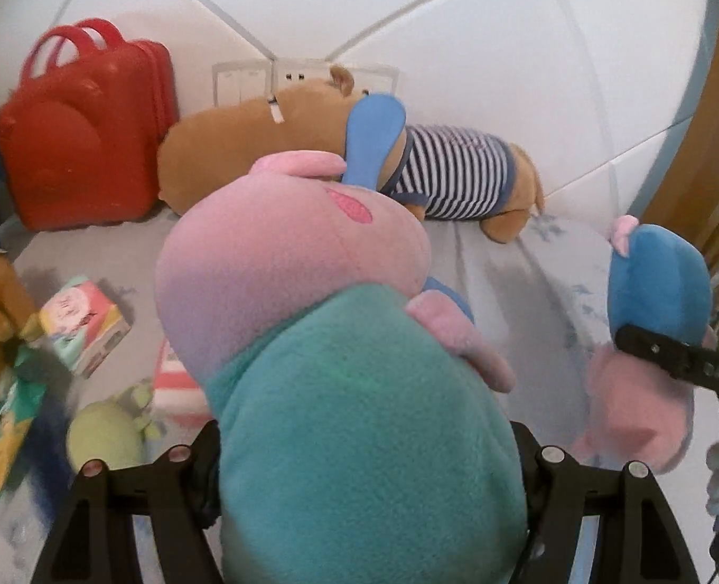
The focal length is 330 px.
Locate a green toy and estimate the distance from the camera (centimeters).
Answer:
(105, 432), 15.1 centimeters

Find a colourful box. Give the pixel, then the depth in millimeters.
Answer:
(83,320), 202 millimeters

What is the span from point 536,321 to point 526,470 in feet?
0.988

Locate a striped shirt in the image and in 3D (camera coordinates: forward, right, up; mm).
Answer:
[449,172], at (340, 101, 135)

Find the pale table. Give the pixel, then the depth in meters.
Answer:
[539, 284], 0.369 meters

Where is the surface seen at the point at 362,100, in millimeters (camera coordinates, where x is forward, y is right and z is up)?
(277, 2, 186)

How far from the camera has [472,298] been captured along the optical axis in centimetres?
33.4

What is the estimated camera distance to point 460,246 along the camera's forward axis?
389 millimetres

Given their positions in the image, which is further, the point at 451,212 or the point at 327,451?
the point at 451,212

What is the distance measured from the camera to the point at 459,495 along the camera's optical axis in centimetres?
5.4

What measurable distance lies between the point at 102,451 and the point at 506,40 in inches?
24.02

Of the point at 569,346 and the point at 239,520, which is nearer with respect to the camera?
the point at 239,520

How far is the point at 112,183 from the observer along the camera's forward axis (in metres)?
0.283

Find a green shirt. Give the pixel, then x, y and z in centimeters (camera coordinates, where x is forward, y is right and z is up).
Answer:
(343, 369), at (6.9, -0.3, -1.7)

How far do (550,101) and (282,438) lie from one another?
0.564 metres

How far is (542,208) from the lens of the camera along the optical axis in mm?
416

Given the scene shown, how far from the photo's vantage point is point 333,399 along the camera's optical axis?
0.211 ft

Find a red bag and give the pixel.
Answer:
[79,137]

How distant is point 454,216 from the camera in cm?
39.3

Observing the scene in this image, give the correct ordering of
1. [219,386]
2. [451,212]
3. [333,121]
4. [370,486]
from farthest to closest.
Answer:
[451,212] > [333,121] > [219,386] > [370,486]

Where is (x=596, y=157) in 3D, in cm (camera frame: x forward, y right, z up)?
(45.7, 44.6, 26.0)

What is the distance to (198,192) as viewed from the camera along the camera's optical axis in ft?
0.994

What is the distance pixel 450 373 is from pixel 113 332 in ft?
0.933
